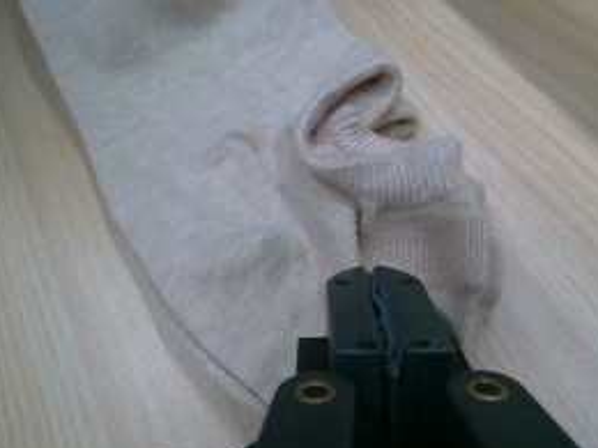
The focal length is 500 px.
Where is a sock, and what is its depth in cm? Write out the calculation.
Location: (219, 173)
Endpoints: (120, 234), (412, 109)
Size in the image = √((412 - 120)² + (234 - 109)²) = 318 px
Physical size ≈ 8.6 cm
Distance = focal length · physical size / size in the image = 500 · 8.6 / 318 = 13.5 cm
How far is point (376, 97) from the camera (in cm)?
13.0
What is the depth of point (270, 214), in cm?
11.5
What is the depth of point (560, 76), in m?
0.14
